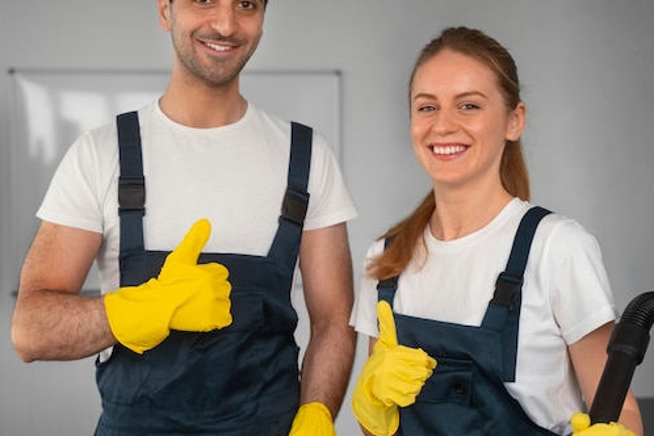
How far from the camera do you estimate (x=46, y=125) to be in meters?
3.46

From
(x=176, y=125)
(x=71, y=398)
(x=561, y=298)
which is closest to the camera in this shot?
(x=561, y=298)

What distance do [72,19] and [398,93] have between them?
52.3 inches

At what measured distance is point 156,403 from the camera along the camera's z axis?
1.47m

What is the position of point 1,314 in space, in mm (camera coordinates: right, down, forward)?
(-1259, 374, 3488)

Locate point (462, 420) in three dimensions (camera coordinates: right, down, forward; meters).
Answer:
(0.20, 0.30, 1.36)

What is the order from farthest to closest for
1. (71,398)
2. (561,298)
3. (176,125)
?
(71,398)
(176,125)
(561,298)

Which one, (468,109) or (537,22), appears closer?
(468,109)

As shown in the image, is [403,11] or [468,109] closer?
[468,109]

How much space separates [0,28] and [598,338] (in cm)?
284

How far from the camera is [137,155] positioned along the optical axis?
1535 mm

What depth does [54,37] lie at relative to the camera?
3477 millimetres

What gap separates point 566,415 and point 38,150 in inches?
103

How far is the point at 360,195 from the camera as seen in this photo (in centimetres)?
372

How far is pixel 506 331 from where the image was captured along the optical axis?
1342 mm

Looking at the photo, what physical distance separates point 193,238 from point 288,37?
2.37 meters

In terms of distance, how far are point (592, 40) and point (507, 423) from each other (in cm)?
285

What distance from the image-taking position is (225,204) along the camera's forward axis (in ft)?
5.16

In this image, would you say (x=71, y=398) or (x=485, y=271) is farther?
(x=71, y=398)

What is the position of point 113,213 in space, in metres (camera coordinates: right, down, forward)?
(-0.36, -0.01, 1.53)

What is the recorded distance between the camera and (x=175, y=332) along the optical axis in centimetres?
150

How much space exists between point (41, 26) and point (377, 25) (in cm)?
133

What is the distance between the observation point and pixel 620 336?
1.03 meters
